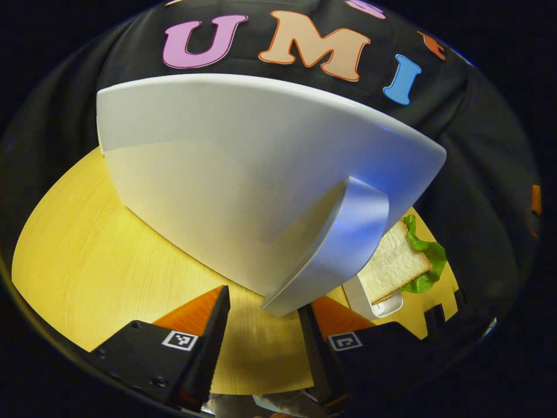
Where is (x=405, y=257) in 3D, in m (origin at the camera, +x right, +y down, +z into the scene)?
(0.170, 0.071, 0.197)

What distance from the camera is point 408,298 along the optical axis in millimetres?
247

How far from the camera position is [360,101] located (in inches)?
19.44

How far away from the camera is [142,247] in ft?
0.716

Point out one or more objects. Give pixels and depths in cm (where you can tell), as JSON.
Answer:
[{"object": "sandwich", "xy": [395, 264], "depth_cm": 20.4}, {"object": "door handle", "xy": [340, 244]}]

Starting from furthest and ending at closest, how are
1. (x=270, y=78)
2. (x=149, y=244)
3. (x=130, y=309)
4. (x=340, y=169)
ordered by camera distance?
(x=270, y=78) > (x=149, y=244) > (x=130, y=309) > (x=340, y=169)

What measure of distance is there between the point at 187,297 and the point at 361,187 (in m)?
0.232

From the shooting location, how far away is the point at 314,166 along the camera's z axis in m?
0.075

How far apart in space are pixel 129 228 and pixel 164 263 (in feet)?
0.338

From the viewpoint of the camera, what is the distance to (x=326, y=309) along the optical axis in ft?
0.337

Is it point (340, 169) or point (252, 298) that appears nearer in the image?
point (340, 169)

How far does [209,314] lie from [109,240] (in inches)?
10.11

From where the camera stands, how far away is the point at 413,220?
0.697ft

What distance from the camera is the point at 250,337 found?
6.72 inches

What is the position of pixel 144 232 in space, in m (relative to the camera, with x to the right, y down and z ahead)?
(-0.211, 0.042, 0.238)

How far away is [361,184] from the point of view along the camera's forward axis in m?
0.070

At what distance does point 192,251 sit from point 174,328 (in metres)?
0.144

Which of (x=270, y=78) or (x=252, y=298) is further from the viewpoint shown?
(x=270, y=78)
